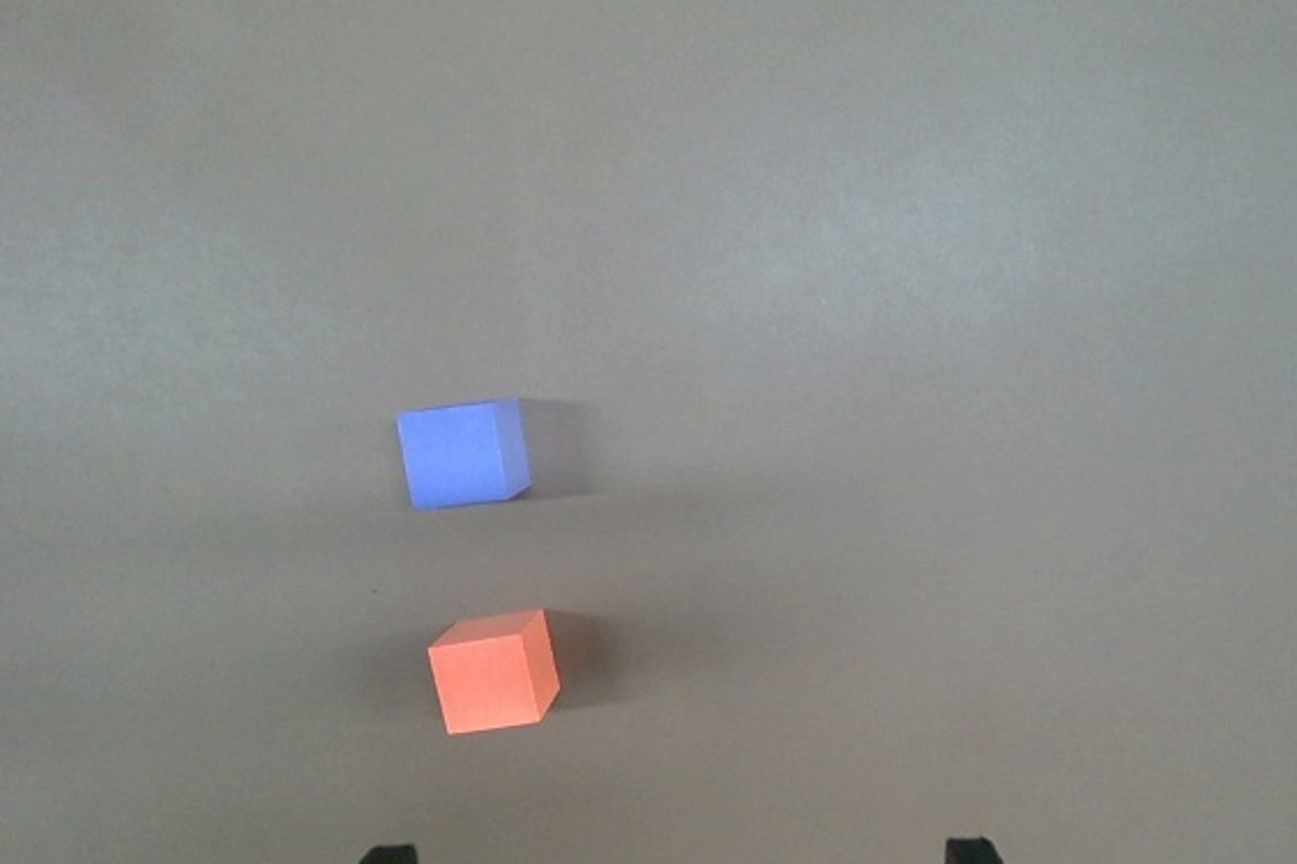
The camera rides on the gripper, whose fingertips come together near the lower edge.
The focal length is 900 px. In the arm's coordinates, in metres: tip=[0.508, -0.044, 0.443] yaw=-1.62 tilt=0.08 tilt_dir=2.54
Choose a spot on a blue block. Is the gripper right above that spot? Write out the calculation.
Blue block: pixel (464, 448)
Going straight down, the gripper lands at: (749, 496)
Offset right in the image ~ -0.169 m
Offset up in the image ~ 0.042 m
Image right, in the arm's axes = (cos(yaw), sin(yaw)) = (cos(-1.62), sin(-1.62)) = (-0.049, -0.999)
Image up, in the arm's axes = (-sin(yaw), cos(yaw)) = (0.999, -0.049)
Move = offset right * image right + offset up * image up = -0.169 * (-0.049, -0.999) + 0.042 * (0.999, -0.049) = (0.050, 0.167) m
Target = tip + move = (0.508, -0.044) + (0.050, 0.167) = (0.558, 0.123) m
Length of the move = sqrt(0.050**2 + 0.167**2) = 0.174 m
Lined up (within 0.02 m)? 0.174 >= 0.02, so no
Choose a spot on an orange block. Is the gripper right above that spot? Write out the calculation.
Orange block: pixel (494, 667)
Going straight down, the gripper lands at: (749, 496)
Offset right in the image ~ -0.162 m
Offset up in the image ~ -0.099 m
Image right, in the arm's axes = (cos(yaw), sin(yaw)) = (cos(-1.62), sin(-1.62)) = (-0.049, -0.999)
Image up, in the arm's axes = (-sin(yaw), cos(yaw)) = (0.999, -0.049)
Move = offset right * image right + offset up * image up = -0.162 * (-0.049, -0.999) + (-0.099) * (0.999, -0.049) = (-0.091, 0.167) m
Target = tip + move = (0.508, -0.044) + (-0.091, 0.167) = (0.417, 0.123) m
Length of the move = sqrt((-0.091)**2 + 0.167**2) = 0.190 m
Lined up (within 0.02 m)? 0.190 >= 0.02, so no
